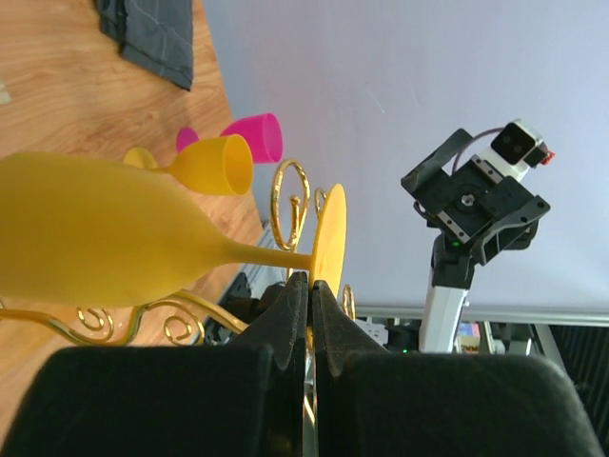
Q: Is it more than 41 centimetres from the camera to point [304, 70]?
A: Yes
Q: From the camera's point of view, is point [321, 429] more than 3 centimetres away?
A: Yes
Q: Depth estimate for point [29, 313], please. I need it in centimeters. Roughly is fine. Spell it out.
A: Thirty-two centimetres
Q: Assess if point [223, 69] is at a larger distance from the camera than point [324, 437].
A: Yes
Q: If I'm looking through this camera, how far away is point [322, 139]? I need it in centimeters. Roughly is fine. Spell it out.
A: Eighty-six centimetres
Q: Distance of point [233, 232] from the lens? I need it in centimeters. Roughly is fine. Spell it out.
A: Eighty-three centimetres
